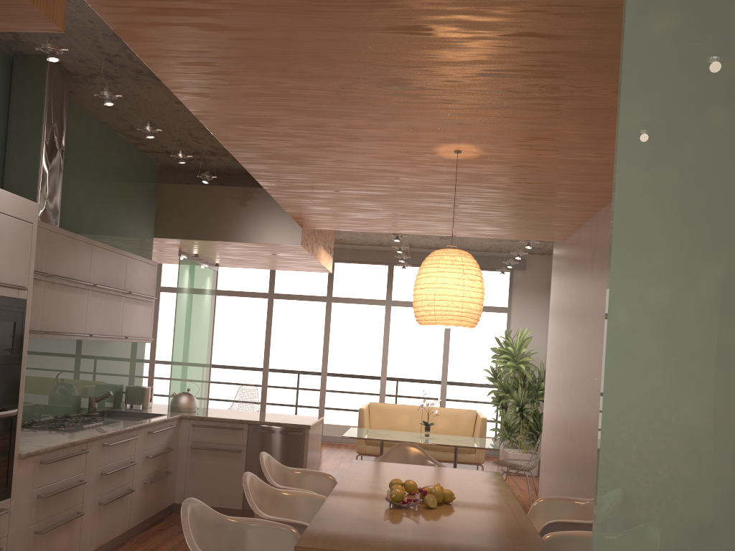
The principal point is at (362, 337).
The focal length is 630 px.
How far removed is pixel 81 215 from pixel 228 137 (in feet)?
6.96

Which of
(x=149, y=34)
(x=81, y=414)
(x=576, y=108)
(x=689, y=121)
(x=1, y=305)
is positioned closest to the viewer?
(x=689, y=121)

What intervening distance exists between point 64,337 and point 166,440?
1467 mm

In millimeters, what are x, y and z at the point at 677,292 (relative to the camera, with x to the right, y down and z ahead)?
(481, -68, 967)

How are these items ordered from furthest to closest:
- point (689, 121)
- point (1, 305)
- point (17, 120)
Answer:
point (17, 120)
point (1, 305)
point (689, 121)

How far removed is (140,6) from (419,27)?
103 cm

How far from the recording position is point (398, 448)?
5.19m

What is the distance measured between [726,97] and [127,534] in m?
4.96

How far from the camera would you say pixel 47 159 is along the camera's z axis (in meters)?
4.23

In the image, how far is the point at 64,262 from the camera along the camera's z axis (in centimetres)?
434

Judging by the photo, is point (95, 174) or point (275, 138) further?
point (95, 174)

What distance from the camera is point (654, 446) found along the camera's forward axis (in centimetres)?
96

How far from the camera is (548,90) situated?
2796 mm

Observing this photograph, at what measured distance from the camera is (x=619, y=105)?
99 cm

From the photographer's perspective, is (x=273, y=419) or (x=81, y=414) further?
(x=273, y=419)

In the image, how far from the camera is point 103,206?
5543 millimetres

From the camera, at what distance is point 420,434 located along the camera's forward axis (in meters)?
8.27

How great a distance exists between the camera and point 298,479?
4486 mm

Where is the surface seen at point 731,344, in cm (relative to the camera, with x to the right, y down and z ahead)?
(56, 1, 96)

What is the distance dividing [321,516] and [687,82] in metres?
2.39

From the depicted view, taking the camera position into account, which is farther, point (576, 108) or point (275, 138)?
point (275, 138)

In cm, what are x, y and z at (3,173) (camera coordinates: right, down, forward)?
(-240, -109, 424)

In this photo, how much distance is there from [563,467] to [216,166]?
4.49m
